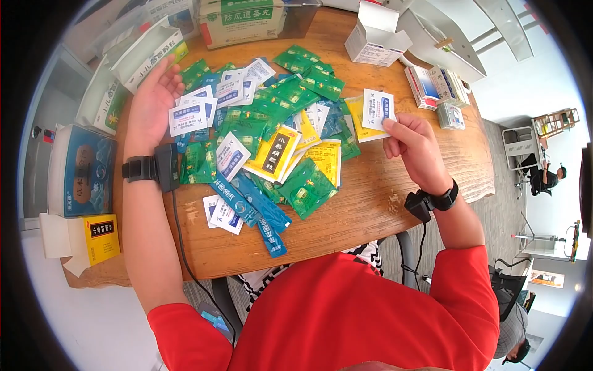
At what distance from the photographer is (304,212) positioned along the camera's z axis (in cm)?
27.7

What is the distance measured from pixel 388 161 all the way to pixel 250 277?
452 mm

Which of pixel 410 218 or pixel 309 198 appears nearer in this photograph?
pixel 309 198

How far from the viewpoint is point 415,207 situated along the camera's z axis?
0.273m

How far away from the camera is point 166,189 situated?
8.67 inches

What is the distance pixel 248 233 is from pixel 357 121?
0.784 feet

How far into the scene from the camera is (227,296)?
0.401 metres

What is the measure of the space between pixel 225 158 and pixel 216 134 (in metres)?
0.045

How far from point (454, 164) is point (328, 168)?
0.407m

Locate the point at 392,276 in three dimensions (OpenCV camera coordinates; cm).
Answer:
(64.9, 63.8, 120.9)

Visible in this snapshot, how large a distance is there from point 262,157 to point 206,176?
0.092 meters

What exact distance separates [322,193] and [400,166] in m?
0.190

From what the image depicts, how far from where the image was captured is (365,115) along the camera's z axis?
255 mm

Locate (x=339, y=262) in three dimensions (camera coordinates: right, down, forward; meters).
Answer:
(0.082, 0.174, 0.433)

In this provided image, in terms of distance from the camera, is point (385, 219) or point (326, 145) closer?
point (326, 145)

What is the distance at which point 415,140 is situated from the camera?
22.1 centimetres

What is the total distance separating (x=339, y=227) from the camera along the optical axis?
0.317 metres

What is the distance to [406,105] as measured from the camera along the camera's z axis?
36.8cm

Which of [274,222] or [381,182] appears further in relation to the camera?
[381,182]

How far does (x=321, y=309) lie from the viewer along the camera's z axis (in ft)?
0.882

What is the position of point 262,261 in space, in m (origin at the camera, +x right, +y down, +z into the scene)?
(-0.069, 0.114, 0.287)
